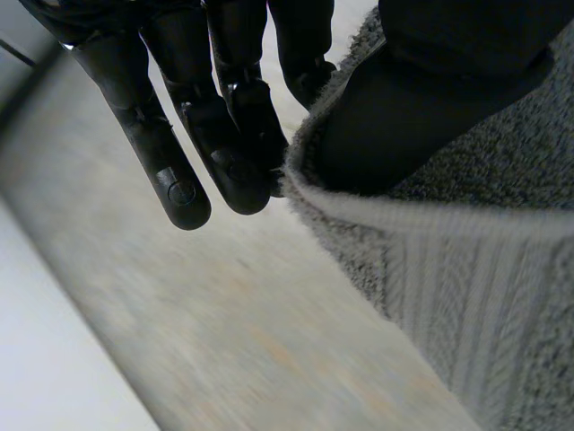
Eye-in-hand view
(1) Taking the point at (452,411) as the closer one, how much farther is the point at pixel (224,341), in inches?
Solution: 5.8 in
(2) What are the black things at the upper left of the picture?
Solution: Robotic fingers
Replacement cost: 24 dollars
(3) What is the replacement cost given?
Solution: 24 dollars
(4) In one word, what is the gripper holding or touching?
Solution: Towel
(5) Which is nearer to the camera, would you say: the point at (213,330) or the point at (57,270)?
Solution: the point at (213,330)
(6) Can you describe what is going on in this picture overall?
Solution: A black robotic hand reaches in from the top of the picture and has hold of the edge of a grey towel on the right. Behind them is a blurry, pale mottled surface, with a plain white area at the lower left.
